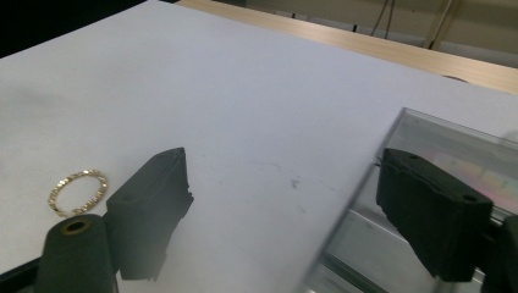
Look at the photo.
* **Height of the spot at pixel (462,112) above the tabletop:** 0.0 cm
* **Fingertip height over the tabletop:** 8.9 cm
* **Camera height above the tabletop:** 17.6 cm
